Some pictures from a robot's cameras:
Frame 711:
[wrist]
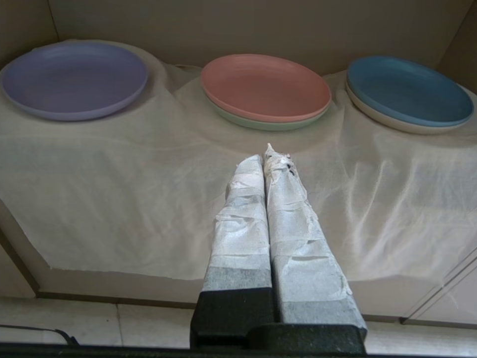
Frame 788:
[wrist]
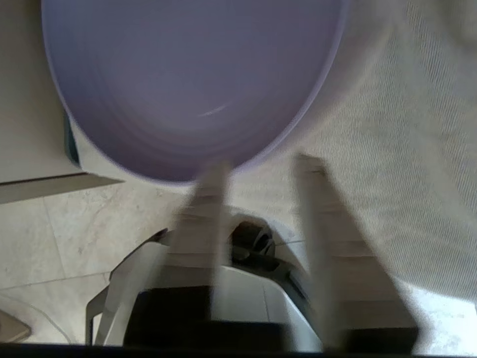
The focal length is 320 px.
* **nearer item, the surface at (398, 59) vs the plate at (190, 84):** the surface at (398, 59)
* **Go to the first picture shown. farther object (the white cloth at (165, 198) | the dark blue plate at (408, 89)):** the dark blue plate
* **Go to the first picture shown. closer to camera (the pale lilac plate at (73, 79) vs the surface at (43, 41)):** the pale lilac plate at (73, 79)
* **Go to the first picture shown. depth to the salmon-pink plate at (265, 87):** 20 in
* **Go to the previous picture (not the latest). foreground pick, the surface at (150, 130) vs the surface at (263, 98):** the surface at (150, 130)
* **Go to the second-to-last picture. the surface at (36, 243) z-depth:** 21 in
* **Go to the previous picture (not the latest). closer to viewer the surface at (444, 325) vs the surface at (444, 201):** the surface at (444, 201)
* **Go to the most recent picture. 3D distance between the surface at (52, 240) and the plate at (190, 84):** 43 in
